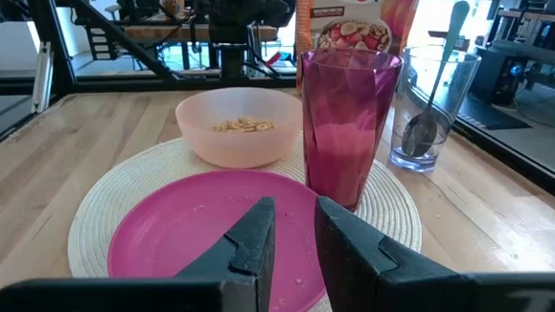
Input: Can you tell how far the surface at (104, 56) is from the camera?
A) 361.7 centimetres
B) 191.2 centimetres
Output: B
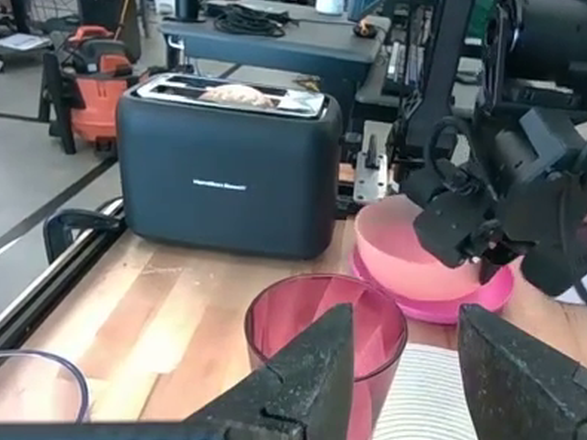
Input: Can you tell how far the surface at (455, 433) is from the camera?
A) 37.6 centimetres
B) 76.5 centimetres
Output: A
